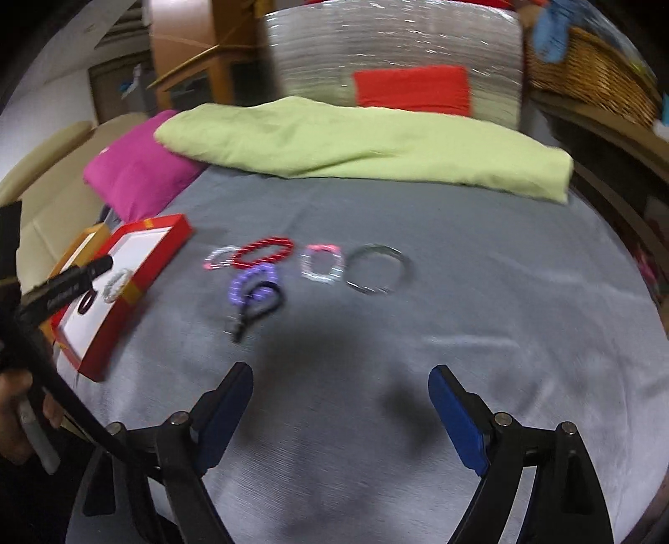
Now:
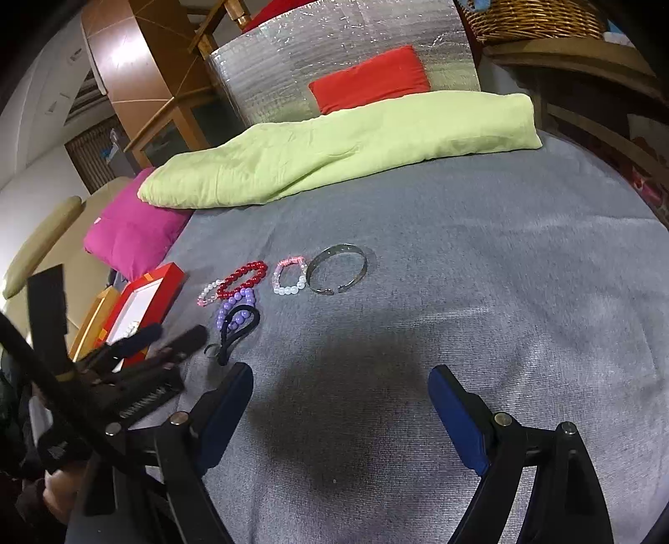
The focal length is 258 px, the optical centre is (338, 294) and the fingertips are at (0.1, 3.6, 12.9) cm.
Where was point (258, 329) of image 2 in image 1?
[282, 311]
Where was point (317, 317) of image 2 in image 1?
[353, 314]
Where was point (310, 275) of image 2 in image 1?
[345, 269]
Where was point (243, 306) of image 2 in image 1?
[268, 282]
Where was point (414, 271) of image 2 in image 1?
[450, 291]
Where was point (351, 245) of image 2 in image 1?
[393, 249]
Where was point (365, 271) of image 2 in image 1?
[403, 279]
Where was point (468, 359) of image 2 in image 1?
[494, 383]
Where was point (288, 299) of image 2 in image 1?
[320, 287]
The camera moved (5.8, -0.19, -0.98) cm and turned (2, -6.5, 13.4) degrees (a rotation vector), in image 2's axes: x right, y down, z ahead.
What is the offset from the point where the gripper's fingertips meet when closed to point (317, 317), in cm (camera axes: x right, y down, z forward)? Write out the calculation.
Same point in image 1: (353, 314)
Lens distortion: small
Without the rotation = (353, 314) rotated by (-2, 6.5, -13.4) degrees = (388, 316)
Disparity in x = 388 − 317 = 71 px
Pixels from centre = 388 − 338 = 50 px
Depth = (focal length × move right − pixels from centre × move ahead) ÷ disparity = (258 × 5.8 − 50 × (-0.98)) ÷ 71 = (1496.4 − (-49)) ÷ 71 = 1545.4 ÷ 71 = 21.8 cm
Right of the camera = (x − centre x) × depth ÷ focal length = (317 − 338) × 21.8 ÷ 258 = -1.8 cm
Down from the camera = (y − centre y) × depth ÷ focal length = (317 − 294) × 21.8 ÷ 258 = 1.9 cm
From the fingertips = (right, down, depth) − fingertips = (-1.8, 1.9, 21.8) − (0.1, 3.6, 12.9) = (-1.9, -1.7, 8.9) cm
Between the fingers? no
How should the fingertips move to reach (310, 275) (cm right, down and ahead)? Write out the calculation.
Same point in image 1: (345, 269)
Lens distortion: small
Without the rotation = (345, 269) rotated by (-2, 6.5, -13.4) degrees = (369, 273)
Disparity in x = 369 − 310 = 59 px
Pixels from centre = 369 − 338 = 31 px
Depth = (focal length × move right − pixels from centre × move ahead) ÷ disparity = (258 × 5.8 − 31 × (-0.98)) ÷ 59 = (1496.4 − (-30.38)) ÷ 59 = 1526.78 ÷ 59 = 25.9 cm
Right of the camera = (x − centre x) × depth ÷ focal length = (310 − 338) × 25.9 ÷ 258 = -2.8 cm
Down from the camera = (y − centre y) × depth ÷ focal length = (275 − 294) × 25.9 ÷ 258 = -1.9 cm
From the fingertips = (right, down, depth) − fingertips = (-2.8, -1.9, 25.9) − (0.1, 3.6, 12.9) = (-2.9, -5.5, 13.0) cm
Between the fingers? no
